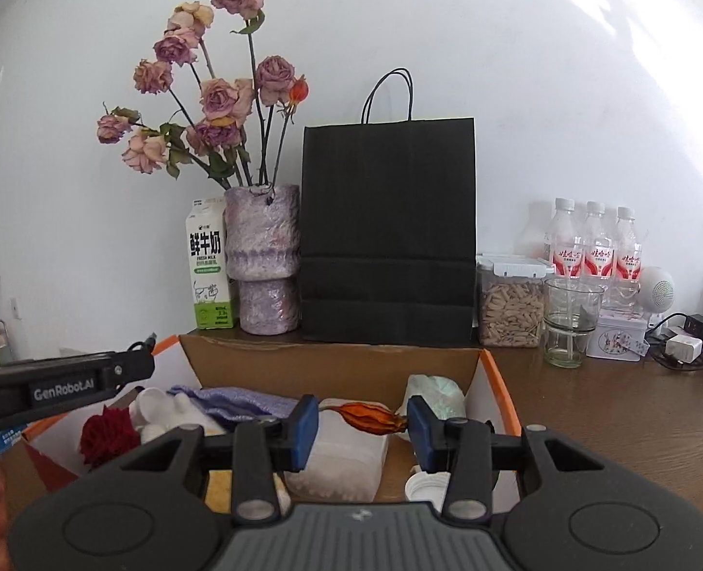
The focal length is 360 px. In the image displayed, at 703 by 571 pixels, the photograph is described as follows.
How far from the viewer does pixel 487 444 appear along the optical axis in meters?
0.076

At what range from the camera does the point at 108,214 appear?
76.7 cm

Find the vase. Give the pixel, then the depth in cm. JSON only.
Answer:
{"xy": [263, 259], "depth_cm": 55.1}

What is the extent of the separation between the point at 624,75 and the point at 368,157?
1.728 ft

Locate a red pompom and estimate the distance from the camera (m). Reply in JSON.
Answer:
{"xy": [108, 433], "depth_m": 0.192}

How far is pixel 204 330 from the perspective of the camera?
0.618 m

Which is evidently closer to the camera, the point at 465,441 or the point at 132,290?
the point at 465,441

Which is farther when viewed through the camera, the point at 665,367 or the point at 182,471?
the point at 665,367

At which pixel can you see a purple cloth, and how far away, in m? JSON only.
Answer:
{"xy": [241, 400], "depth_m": 0.233}

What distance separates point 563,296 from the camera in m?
0.418

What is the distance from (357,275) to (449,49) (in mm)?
435

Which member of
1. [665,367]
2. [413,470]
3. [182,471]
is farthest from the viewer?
[665,367]

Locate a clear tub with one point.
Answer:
(335, 468)

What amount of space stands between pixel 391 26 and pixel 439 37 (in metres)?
0.088

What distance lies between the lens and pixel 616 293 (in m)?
0.487

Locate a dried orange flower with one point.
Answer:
(372, 416)

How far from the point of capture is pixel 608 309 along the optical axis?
1.510 feet

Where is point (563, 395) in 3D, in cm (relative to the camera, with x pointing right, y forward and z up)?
(24.3, 34.8, -12.2)

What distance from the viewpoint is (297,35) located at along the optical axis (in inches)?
22.55

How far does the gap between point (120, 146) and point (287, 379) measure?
2.543 feet

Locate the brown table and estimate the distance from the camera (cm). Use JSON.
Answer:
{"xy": [604, 405], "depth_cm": 31.3}

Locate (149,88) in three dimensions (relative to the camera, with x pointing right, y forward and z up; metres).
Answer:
(-0.328, 0.457, 0.329)

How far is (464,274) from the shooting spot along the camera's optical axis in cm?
48.1
